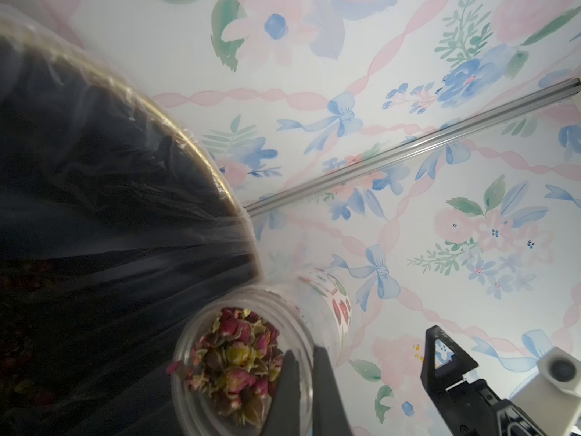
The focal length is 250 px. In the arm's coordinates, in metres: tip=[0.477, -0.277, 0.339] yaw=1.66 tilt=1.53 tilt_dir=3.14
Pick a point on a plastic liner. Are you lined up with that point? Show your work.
Plastic liner: at (90, 188)
Where the gripper would land if lowered vertically: (193, 388)
Error right in the picture ~ -0.077 m
Error up in the picture ~ 0.104 m
Picture right, in the arm's axes = (cos(yaw), sin(yaw)) = (cos(1.66), sin(1.66)) = (-0.089, 0.996)
Picture up, in the arm's axes = (-sin(yaw), cos(yaw)) = (-0.996, -0.089)
Move = error right * picture right + error up * picture up = -0.077 * (-0.089, 0.996) + 0.104 * (-0.996, -0.089) = (-0.097, -0.086) m
Goal = tip + move = (0.477, -0.277) + (-0.097, -0.086) = (0.380, -0.363) m
Distance to move = sqrt((-0.097)**2 + (-0.086)**2) = 0.130 m
Lined up (within 0.02 m)? 0.130 >= 0.02, so no
